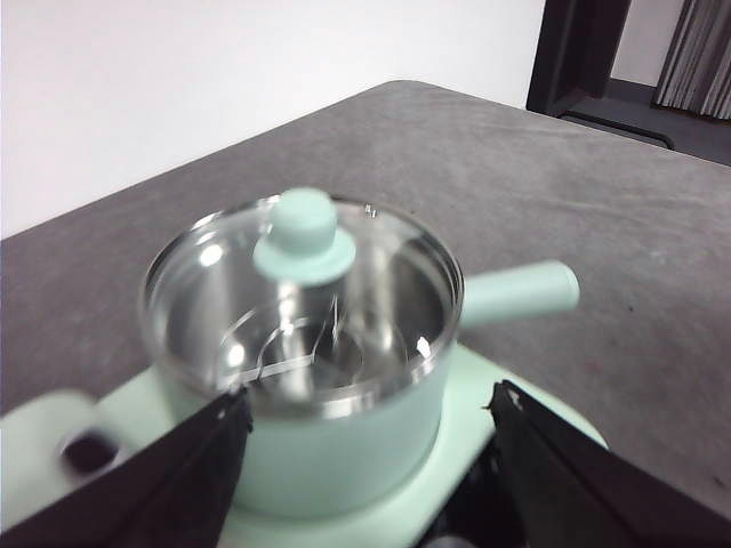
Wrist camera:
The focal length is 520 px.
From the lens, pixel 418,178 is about 65.4cm away.
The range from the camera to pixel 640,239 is 55.8cm.
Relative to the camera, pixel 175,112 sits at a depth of 63.0cm.
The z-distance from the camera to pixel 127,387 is 31.8cm.
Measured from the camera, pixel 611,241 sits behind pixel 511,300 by 24.7cm.
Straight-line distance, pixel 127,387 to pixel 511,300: 23.8cm.
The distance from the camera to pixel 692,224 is 58.3cm.
